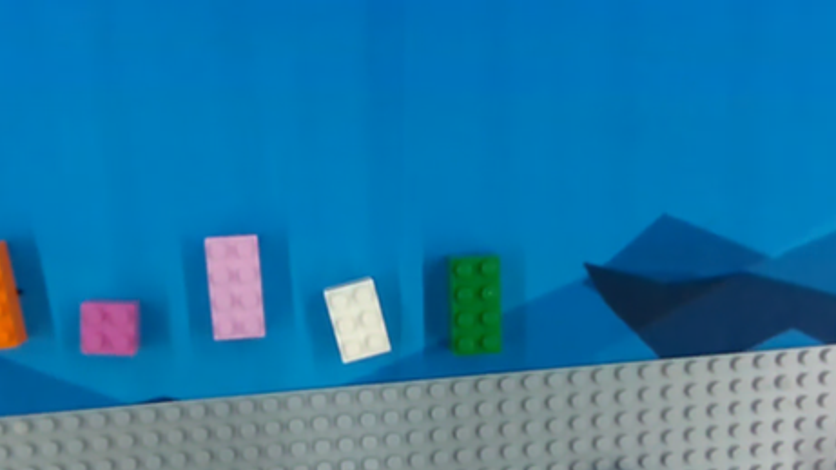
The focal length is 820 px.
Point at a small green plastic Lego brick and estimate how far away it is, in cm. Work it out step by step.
Location: (476, 271)
Endpoints: (474, 256), (476, 352)
Size in pixels = √((476 - 474)² + (352 - 256)²) = 96 px
Real size ≈ 3.1 cm
Distance from the camera = focal length · real size / size in pixels = 820 · 3.1 / 96 = 26.5 cm
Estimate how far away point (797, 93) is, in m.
0.267
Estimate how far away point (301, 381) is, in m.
0.274
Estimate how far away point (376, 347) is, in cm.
26.1
